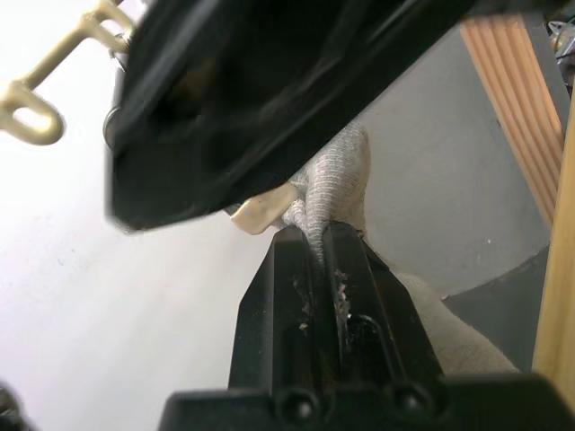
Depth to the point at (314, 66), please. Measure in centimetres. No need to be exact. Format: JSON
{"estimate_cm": 7}
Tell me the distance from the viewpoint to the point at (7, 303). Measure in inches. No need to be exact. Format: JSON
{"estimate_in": 25}
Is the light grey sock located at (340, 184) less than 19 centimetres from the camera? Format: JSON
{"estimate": true}
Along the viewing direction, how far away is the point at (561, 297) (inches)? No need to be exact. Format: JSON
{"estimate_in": 9}
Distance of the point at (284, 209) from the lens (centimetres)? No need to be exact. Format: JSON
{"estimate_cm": 11}
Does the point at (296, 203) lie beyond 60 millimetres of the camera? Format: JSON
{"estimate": true}
